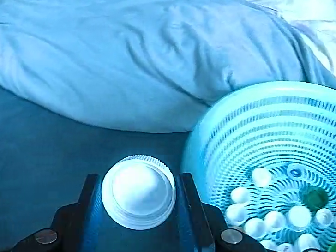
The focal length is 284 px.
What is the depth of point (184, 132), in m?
0.54
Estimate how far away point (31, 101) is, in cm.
64.2
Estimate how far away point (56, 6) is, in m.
0.91
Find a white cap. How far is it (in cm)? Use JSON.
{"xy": [137, 199], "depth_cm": 10.9}
